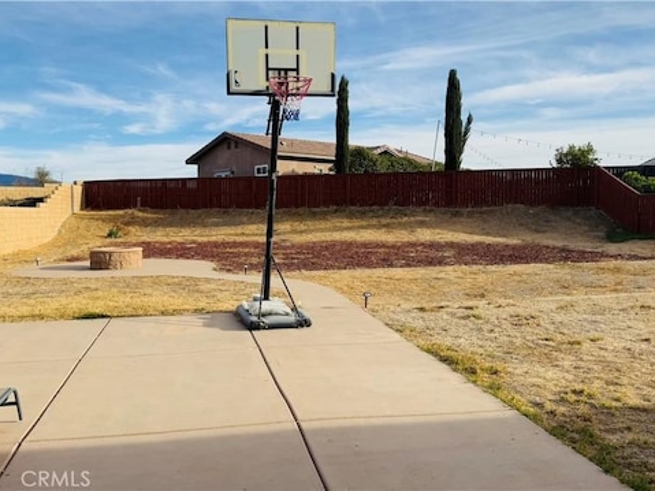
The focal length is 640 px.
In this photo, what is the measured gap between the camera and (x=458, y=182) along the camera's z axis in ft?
105

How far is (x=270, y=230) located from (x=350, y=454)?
4888 mm

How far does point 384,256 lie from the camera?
62.7 feet

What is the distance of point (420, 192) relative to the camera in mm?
32490

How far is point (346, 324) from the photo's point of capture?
8138 mm

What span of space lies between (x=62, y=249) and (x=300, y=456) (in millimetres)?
23062

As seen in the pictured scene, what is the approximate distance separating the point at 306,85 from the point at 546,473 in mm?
6657

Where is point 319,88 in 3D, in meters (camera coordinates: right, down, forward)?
(-0.12, -2.31, 9.37)

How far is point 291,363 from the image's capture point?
20.4ft

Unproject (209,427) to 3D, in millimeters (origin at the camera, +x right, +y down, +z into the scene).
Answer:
(-828, 1279, 4443)

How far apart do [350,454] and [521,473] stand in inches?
39.6

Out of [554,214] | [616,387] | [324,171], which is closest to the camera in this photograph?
[616,387]

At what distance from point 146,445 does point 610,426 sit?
3244 mm

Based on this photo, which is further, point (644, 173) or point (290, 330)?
point (644, 173)

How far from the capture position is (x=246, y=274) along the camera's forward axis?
14199 mm

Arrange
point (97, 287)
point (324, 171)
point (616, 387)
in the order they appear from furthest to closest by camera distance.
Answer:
point (324, 171) → point (97, 287) → point (616, 387)

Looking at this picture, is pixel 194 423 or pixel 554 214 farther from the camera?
pixel 554 214

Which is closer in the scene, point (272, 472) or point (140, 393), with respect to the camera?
point (272, 472)

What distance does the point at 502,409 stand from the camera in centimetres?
491

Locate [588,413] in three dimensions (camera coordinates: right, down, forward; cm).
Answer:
(196, 126, 492)

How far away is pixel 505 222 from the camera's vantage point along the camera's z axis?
29403mm

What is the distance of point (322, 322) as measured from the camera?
831 centimetres

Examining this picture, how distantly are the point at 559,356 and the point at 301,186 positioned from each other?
88.3ft
